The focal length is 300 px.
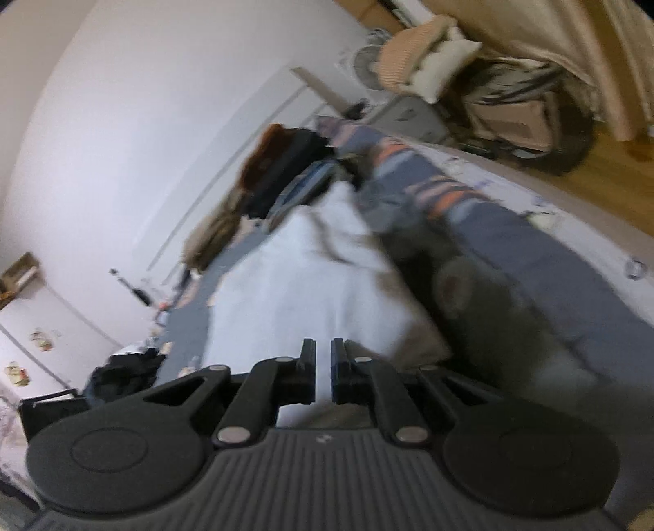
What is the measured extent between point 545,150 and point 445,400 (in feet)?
3.129

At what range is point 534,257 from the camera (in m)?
0.206

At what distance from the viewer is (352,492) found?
42 millimetres

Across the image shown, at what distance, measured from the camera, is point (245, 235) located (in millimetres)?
1346

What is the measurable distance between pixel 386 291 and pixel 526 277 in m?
0.139

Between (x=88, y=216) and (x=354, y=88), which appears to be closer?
(x=354, y=88)

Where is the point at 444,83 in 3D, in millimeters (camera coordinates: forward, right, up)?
(874, 431, 685)

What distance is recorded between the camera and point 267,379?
0.079 m

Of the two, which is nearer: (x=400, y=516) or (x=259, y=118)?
(x=400, y=516)

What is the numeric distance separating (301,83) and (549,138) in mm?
1365

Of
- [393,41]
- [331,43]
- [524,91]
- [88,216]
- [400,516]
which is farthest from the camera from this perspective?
[88,216]

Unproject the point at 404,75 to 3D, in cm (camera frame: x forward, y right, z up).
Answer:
(94.8, 30.5, 75.2)

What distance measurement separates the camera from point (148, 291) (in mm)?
2218

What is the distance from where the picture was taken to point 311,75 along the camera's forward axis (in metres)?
1.521

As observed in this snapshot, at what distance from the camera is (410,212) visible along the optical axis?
413 mm

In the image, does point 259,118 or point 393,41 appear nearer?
point 393,41

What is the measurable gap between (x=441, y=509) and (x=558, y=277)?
21.6 cm

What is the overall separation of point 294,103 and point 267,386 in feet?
5.904

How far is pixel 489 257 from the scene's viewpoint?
0.241m

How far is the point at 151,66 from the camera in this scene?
136.9 centimetres

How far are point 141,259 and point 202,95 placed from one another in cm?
127.0

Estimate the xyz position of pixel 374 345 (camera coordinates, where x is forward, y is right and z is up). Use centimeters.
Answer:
(13.9, 2.4, -3.3)

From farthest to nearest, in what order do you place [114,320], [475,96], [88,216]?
[114,320] → [88,216] → [475,96]
